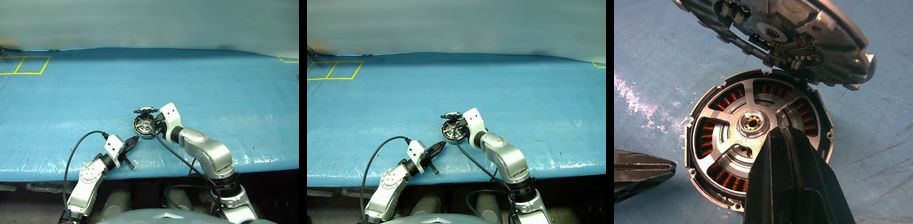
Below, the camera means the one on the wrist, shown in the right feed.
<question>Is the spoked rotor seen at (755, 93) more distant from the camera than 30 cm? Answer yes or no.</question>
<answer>No.</answer>
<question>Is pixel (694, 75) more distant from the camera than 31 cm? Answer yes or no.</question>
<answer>No.</answer>
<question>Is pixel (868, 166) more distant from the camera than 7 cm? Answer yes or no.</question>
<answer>Yes.</answer>
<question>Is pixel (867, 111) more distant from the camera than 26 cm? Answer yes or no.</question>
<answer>No.</answer>
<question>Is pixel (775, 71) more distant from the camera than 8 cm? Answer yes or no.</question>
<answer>Yes.</answer>
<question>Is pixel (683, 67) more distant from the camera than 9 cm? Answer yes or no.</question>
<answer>Yes.</answer>
